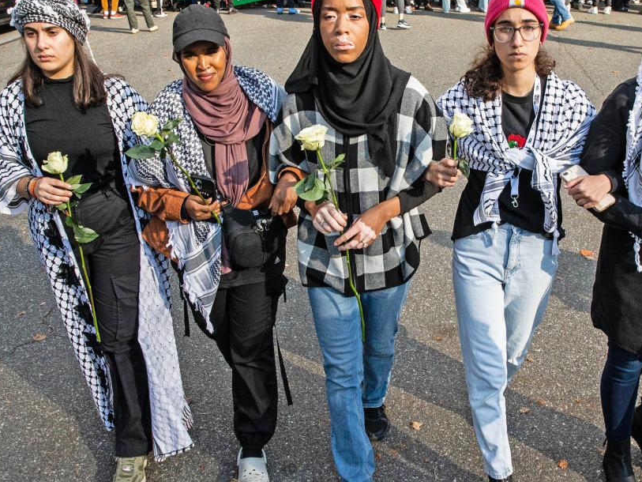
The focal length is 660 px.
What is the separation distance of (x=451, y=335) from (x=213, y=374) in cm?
143

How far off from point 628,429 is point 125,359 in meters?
2.22

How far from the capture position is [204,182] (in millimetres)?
2675

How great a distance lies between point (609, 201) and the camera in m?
2.37

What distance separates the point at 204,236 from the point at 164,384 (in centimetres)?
81

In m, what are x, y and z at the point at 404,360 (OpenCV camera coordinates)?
(0.48, 0.69, 3.79)

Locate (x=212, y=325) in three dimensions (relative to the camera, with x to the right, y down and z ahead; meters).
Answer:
(-0.46, 0.36, 2.85)

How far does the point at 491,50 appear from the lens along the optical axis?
258 centimetres

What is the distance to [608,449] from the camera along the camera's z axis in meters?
2.82

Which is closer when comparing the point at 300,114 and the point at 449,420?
the point at 300,114

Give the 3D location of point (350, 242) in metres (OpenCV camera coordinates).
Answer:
(0.11, 0.01, 2.45)

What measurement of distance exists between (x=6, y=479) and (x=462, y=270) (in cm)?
232

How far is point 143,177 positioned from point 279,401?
1.47 metres

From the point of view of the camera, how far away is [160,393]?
3.10 meters

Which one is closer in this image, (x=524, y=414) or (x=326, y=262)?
(x=326, y=262)

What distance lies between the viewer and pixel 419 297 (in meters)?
4.44

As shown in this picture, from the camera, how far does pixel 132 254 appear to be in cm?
295

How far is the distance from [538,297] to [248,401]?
4.37ft

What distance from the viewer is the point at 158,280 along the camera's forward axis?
305 centimetres

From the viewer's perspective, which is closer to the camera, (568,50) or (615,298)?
(615,298)

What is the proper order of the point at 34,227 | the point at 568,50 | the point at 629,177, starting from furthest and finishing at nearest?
1. the point at 568,50
2. the point at 34,227
3. the point at 629,177

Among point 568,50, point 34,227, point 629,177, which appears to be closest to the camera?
point 629,177

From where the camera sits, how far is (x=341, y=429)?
2.65 m
